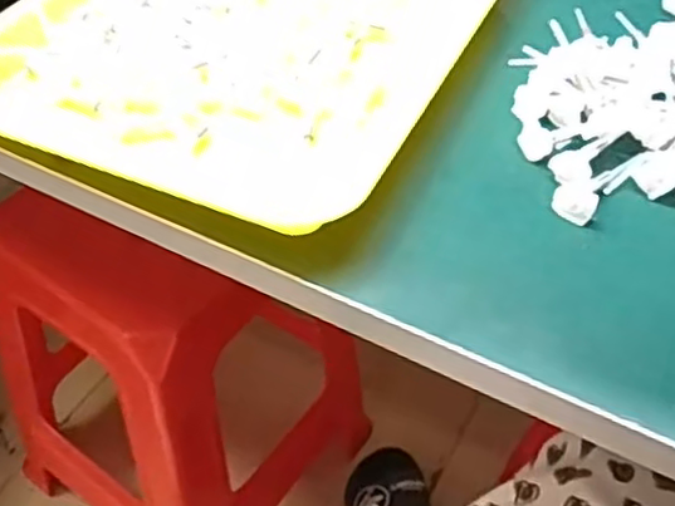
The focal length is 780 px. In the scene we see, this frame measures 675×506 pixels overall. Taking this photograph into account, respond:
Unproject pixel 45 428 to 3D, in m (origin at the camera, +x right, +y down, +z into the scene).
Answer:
(-0.350, 0.210, 0.916)

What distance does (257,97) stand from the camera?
16.91 inches

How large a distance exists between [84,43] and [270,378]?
0.579m

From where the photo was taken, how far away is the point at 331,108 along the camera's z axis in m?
0.419

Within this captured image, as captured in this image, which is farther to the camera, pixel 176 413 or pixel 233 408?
pixel 233 408

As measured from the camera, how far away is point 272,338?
0.964 meters

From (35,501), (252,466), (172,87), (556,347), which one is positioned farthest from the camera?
(35,501)

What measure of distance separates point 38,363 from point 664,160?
30.86 inches

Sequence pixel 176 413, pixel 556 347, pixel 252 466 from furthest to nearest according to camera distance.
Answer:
1. pixel 252 466
2. pixel 176 413
3. pixel 556 347

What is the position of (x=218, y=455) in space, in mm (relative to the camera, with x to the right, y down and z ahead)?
(-123, 205, 798)

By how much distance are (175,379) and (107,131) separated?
32.9cm

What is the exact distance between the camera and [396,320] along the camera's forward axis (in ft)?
1.098

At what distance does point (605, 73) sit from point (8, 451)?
977 mm

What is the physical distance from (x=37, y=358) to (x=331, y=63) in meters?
0.650

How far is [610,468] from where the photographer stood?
0.477 m

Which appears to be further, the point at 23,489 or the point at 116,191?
the point at 23,489

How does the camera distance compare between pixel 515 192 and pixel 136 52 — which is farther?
pixel 136 52

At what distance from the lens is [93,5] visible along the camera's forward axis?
1.529 ft

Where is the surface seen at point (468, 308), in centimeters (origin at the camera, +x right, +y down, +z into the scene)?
(5.4, 2.3, 33.9)

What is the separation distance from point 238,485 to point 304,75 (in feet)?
1.830

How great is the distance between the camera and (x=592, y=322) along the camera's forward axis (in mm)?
339

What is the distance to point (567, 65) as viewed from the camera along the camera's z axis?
1.427ft

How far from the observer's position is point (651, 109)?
0.405 metres
